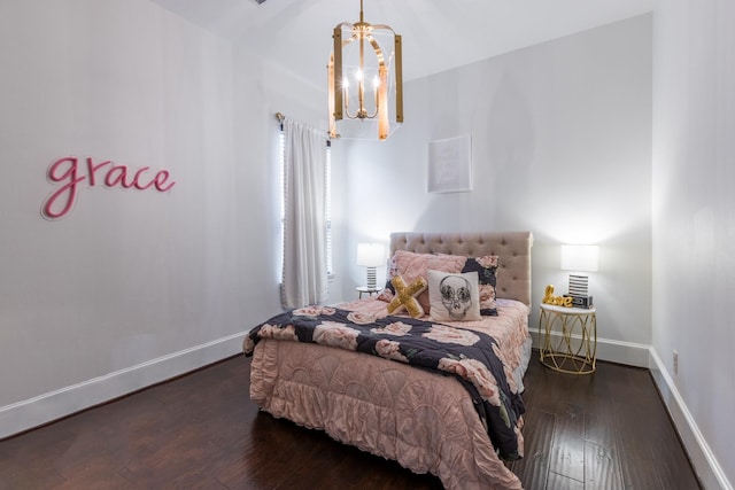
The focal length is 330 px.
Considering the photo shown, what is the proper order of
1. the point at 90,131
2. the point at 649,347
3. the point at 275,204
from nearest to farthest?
the point at 90,131 → the point at 649,347 → the point at 275,204

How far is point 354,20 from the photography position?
9.48 ft

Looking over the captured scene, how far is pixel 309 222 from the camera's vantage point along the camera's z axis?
156 inches

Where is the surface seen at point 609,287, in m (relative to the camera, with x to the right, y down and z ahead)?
(2.18, 0.38, 3.00)

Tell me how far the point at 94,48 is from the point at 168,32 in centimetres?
62

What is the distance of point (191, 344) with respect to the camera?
2998mm

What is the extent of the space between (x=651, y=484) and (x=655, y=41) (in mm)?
3195

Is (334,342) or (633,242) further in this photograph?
(633,242)

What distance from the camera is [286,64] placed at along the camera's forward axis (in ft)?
12.1

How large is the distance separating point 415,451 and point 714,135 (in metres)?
1.99

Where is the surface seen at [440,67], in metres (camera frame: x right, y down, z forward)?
(0.81, -1.98, 3.70)

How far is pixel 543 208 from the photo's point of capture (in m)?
3.26

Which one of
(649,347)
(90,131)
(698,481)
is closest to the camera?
(698,481)

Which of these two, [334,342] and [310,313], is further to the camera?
[310,313]

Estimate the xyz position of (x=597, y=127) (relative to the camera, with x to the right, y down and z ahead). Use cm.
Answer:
(208, -106, 301)

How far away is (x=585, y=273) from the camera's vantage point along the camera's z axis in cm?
309

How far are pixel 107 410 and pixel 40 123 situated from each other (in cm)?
197

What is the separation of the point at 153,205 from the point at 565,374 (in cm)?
369

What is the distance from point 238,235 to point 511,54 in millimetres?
3326

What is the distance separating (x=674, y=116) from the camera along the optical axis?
2.13 metres

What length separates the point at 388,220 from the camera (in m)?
4.25

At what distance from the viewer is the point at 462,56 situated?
3.47 metres

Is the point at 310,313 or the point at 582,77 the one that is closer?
the point at 310,313
